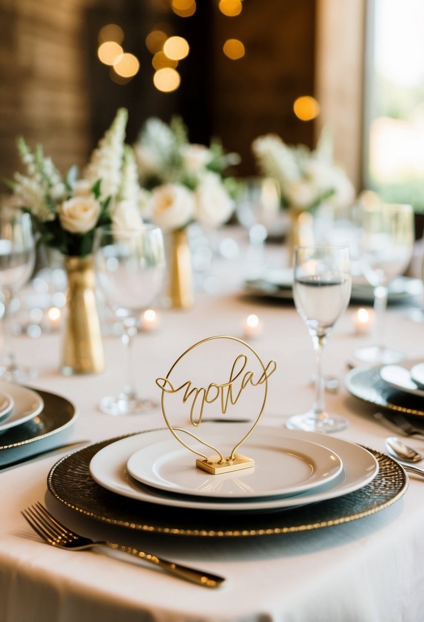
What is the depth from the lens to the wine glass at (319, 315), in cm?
101.9
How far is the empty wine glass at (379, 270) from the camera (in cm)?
146.3
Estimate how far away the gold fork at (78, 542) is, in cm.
68.4
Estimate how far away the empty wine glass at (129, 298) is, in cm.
119.7
